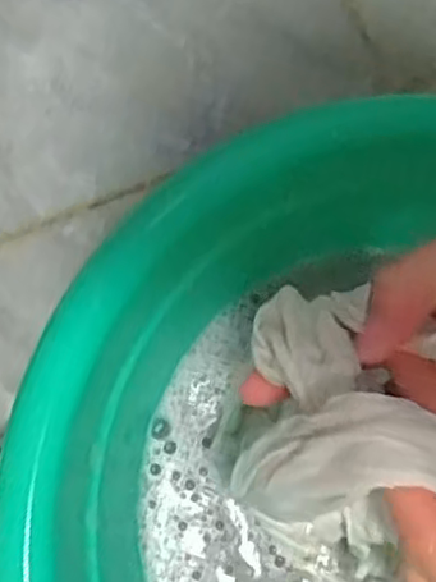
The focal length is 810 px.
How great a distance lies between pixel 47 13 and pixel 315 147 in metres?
0.216

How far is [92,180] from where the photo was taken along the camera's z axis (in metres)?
0.458

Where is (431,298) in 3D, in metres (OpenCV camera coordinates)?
(0.067, 0.002, 0.260)

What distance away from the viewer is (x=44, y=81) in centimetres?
46.6

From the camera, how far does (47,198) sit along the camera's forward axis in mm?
456

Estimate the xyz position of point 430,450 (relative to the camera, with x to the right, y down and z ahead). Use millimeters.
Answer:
(60, 44, 240)

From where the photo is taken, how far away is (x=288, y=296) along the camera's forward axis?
1.053 ft

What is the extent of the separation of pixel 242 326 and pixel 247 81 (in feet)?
0.508

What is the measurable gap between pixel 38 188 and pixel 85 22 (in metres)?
0.107

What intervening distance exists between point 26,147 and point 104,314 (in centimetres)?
15.1

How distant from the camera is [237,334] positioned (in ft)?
1.381

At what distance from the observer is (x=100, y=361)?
1.173ft

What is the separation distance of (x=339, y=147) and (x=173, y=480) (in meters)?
0.177

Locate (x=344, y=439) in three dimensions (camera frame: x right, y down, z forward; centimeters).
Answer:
(3.6, 4.1, 24.5)

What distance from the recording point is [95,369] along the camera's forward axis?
0.356 metres

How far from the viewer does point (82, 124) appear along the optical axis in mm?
465

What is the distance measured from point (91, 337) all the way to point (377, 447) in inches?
6.07

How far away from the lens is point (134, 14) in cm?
47.7
